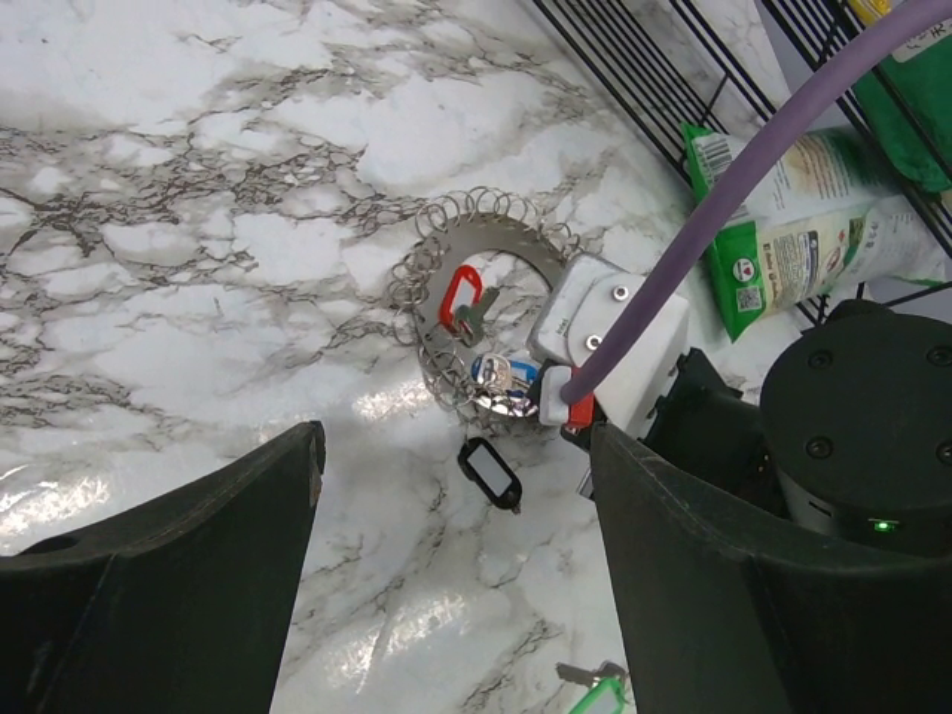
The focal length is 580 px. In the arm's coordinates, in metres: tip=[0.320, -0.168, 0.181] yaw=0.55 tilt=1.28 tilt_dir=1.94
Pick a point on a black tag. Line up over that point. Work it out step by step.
Black tag: pixel (484, 467)
Spot straight below the gripper: (293, 504)
Error right in the picture: about 0.106 m
Error up in the picture: about 0.026 m
Picture right, in the arm's axes = (cos(yaw), sin(yaw)) = (cos(0.55), sin(0.55)) = (0.853, 0.523)
Picture up, in the arm's axes = (-sin(yaw), cos(yaw)) = (-0.523, 0.853)
Move = error right * picture right + error up * picture up = 0.106 * (0.853, 0.523) + 0.026 * (-0.523, 0.853) = (0.077, 0.078) m
Goal = tip + move = (0.320, -0.168) + (0.077, 0.078) = (0.397, -0.090) m
Distance to move = sqrt(0.077^2 + 0.078^2) = 0.110 m
Lined up already (within 0.02 m)? 0.110 >= 0.02, so no
